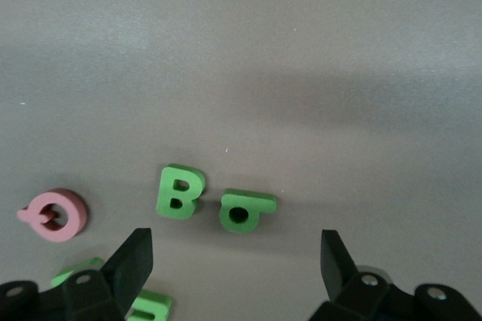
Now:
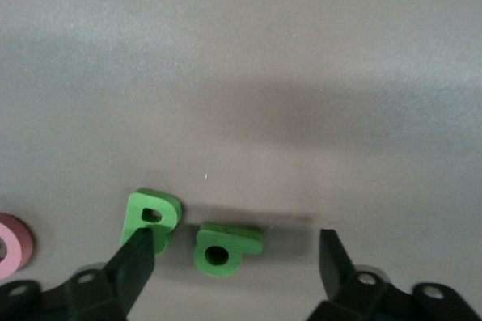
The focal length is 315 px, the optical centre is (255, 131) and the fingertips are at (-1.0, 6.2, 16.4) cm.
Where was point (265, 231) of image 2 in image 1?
[278, 193]
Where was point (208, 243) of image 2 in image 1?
[231, 205]
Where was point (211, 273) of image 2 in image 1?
[234, 230]
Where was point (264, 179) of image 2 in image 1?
[275, 151]
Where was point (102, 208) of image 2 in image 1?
[140, 181]
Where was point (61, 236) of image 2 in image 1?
[109, 205]
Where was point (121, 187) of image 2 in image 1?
[156, 162]
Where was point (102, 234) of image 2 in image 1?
[141, 203]
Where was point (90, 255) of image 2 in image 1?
[133, 221]
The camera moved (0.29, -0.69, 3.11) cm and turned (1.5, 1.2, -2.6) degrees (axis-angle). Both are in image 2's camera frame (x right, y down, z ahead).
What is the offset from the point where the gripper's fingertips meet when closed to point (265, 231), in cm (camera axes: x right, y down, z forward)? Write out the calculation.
Same point in image 1: (278, 193)
Lens distortion: small
With the camera's turn undone = (278, 193) rotated by (-1.5, -1.2, 2.6) degrees = (268, 202)
Shift in y = 202 - 231 = -29 px
Pixels from centre = 202 - 131 = 71 px
Depth = (focal length × move down - pixels from centre × move ahead) / shift = (315 × (-0.69) - 71 × 3.11) / (-29) = (-217.35 - 220.81) / (-29) = -438.16 / (-29) = 15.1 cm
Right of the camera = (x - centre x) × depth / focal length = (265 - 255) × 15.1 / 315 = 0.5 cm
Down from the camera = (y - centre y) × depth / focal length = (231 - 131) × 15.1 / 315 = 4.8 cm
From the fingertips = (right, down, depth) - fingertips = (0.5, 4.8, 15.1) - (-1.0, 6.2, 16.4) = (1.5, -1.4, -1.3) cm
Between the fingers? maybe
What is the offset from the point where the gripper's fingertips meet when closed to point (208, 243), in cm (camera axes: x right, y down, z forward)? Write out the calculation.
Same point in image 1: (231, 205)
Lens distortion: small
With the camera's turn undone = (231, 205) rotated by (-1.5, -1.2, 2.6) degrees = (221, 213)
Shift in y = 213 - 243 = -30 px
Pixels from centre = 213 - 131 = 82 px
Depth = (focal length × move down - pixels from centre × move ahead) / shift = (315 × (-0.69) - 82 × 3.11) / (-30) = (-217.35 - 255.02) / (-30) = -472.37 / (-30) = 15.7 cm
Right of the camera = (x - centre x) × depth / focal length = (208 - 255) × 15.7 / 315 = -2.3 cm
Down from the camera = (y - centre y) × depth / focal length = (243 - 131) × 15.7 / 315 = 5.6 cm
From the fingertips = (right, down, depth) - fingertips = (-2.3, 5.6, 15.7) - (-1.0, 6.2, 16.4) = (-1.3, -0.6, -0.7) cm
Between the fingers? yes
